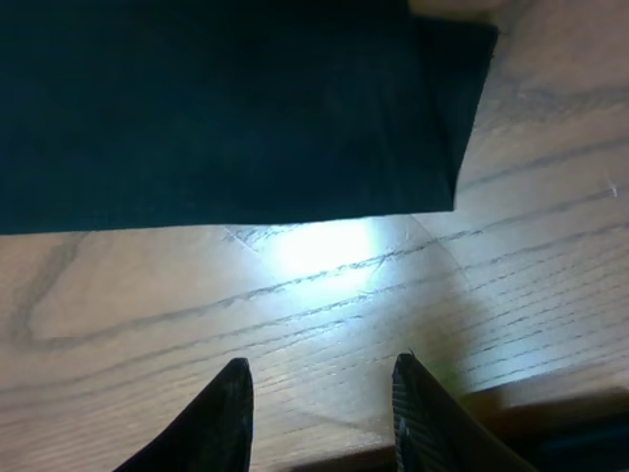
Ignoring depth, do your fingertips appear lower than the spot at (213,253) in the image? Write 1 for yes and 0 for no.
1
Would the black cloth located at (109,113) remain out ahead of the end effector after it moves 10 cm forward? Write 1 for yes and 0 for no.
0
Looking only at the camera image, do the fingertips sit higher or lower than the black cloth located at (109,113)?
Lower
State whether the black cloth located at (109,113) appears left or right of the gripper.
Left
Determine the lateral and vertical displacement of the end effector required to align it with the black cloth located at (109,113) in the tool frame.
7.3 cm left, 4.8 cm up
